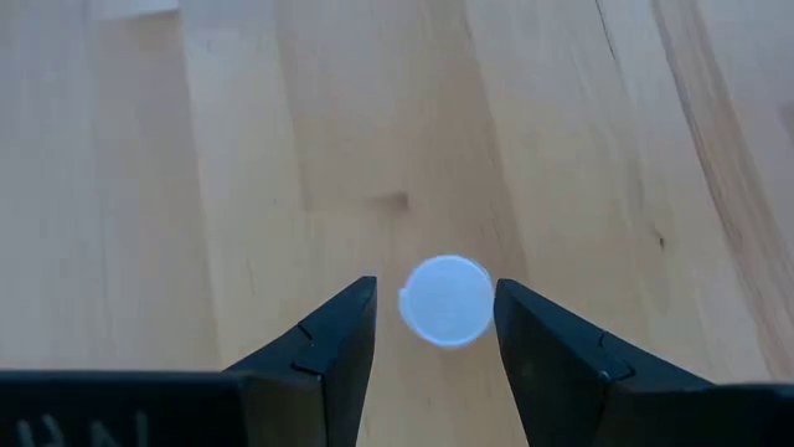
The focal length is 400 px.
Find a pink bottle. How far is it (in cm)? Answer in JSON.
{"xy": [448, 299], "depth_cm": 12.0}
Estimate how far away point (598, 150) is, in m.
0.194
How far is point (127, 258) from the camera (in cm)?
18.3
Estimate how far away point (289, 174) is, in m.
0.190
